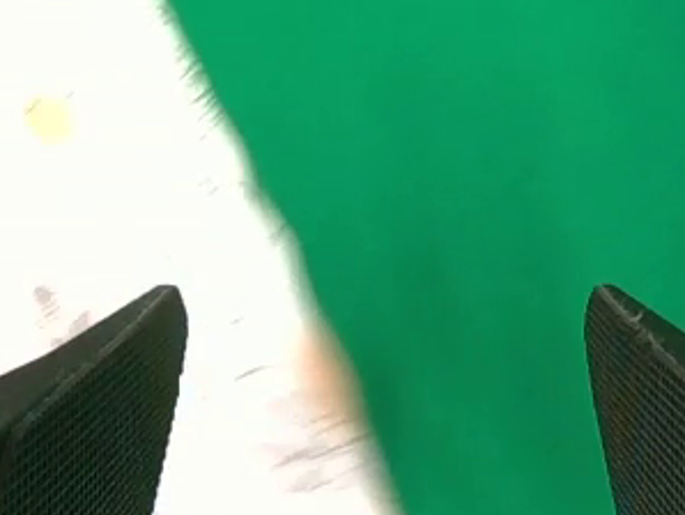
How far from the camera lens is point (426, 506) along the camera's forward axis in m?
0.24

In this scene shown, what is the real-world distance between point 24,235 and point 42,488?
181mm

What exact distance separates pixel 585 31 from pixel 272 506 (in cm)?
15.5

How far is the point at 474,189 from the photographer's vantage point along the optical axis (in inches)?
9.57

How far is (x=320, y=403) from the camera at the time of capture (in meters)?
0.25

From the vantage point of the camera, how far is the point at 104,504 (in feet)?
0.37

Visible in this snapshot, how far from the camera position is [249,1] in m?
0.25

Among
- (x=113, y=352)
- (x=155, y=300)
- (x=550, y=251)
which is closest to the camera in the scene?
(x=113, y=352)

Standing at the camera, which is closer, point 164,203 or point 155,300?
point 155,300

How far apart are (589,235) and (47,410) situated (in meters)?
0.17

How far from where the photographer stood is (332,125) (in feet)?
0.81

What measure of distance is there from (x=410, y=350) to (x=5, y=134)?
0.13 m

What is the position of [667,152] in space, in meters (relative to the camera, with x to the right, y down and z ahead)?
(0.087, -0.028, 0.236)

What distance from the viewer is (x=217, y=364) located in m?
0.25

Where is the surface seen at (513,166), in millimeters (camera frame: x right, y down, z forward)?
(46, -25, 242)

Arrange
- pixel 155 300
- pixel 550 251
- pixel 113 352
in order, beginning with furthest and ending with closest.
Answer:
pixel 550 251 > pixel 155 300 > pixel 113 352

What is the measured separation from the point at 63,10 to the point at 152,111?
0.134 ft

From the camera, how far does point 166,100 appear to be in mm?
256

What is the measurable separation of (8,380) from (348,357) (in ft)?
0.49

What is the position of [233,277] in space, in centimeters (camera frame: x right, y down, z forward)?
(-3.0, 0.5, 25.3)

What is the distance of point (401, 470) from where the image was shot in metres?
0.25

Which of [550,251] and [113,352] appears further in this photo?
[550,251]

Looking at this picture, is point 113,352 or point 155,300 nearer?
point 113,352
